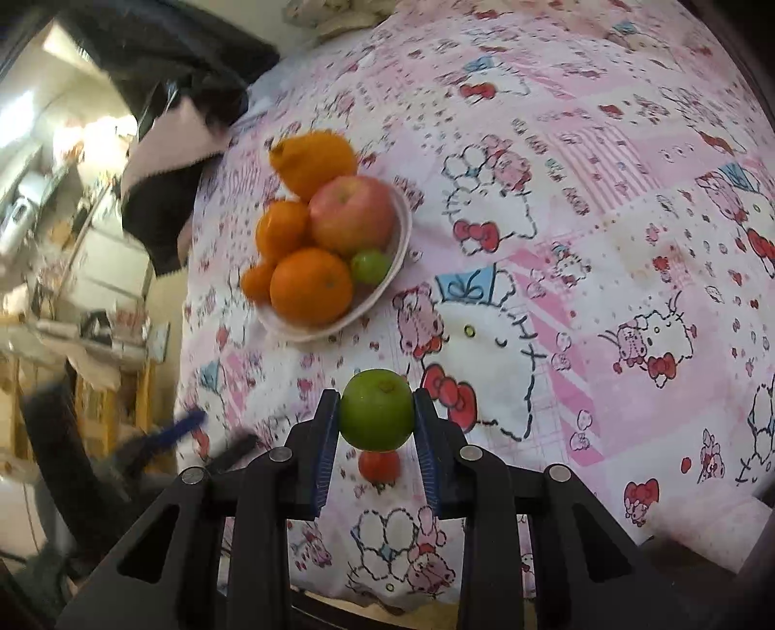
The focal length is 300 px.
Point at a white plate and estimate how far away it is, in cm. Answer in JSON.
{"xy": [400, 243], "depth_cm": 25.7}
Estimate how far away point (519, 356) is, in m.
0.188
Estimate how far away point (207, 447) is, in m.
0.319
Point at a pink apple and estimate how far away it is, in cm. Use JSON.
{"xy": [351, 213], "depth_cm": 24.0}
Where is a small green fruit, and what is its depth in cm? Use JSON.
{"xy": [377, 410], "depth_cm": 11.0}
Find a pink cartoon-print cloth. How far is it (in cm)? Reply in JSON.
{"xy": [606, 252], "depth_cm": 17.3}
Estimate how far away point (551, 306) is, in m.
0.188
